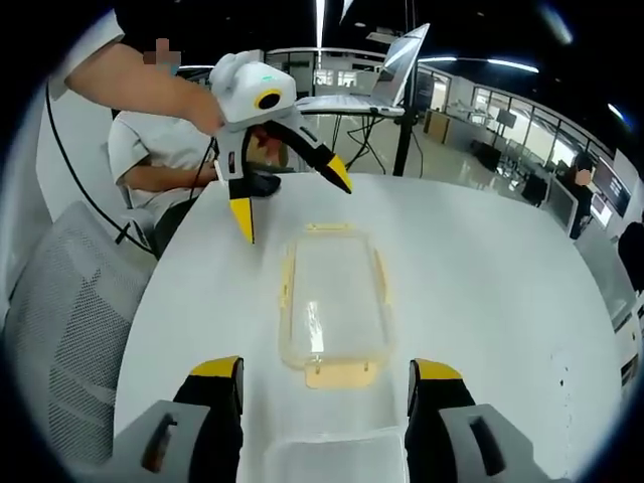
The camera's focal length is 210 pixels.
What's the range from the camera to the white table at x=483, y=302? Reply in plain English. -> Along the camera's viewing axis, the white table at x=483, y=302 is 0.211 m out.
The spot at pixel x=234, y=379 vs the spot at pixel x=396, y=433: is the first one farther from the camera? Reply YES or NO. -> NO
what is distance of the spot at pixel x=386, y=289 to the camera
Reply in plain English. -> Relative to the camera, the spot at pixel x=386, y=289 sits at a depth of 0.228 m.
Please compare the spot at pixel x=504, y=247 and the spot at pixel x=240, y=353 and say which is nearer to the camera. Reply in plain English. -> Looking at the spot at pixel x=504, y=247 and the spot at pixel x=240, y=353, what sits nearer the lens is the spot at pixel x=240, y=353.
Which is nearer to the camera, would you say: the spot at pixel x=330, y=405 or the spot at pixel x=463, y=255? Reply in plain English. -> Measured from the camera, the closer of the spot at pixel x=330, y=405 and the spot at pixel x=463, y=255 is the spot at pixel x=330, y=405.
